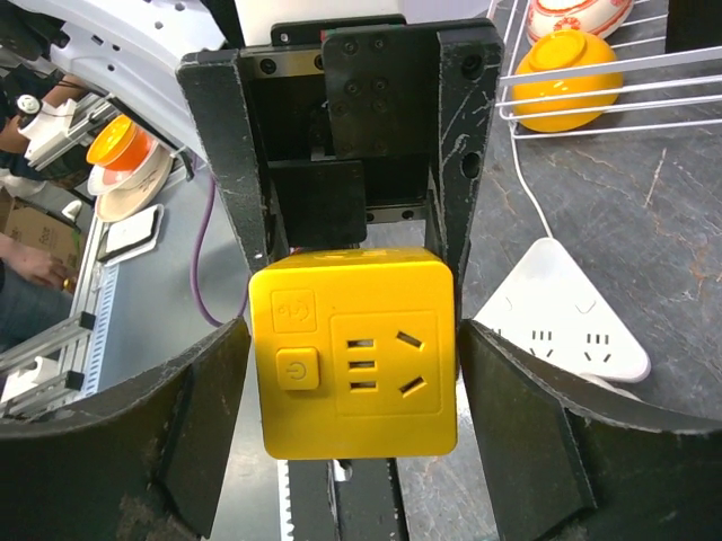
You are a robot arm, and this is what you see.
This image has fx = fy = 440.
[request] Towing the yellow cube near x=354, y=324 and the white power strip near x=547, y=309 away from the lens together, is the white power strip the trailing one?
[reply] No
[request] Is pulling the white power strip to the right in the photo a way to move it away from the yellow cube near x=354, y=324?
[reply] Yes
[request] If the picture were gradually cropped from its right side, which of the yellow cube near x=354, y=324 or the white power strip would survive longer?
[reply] The yellow cube
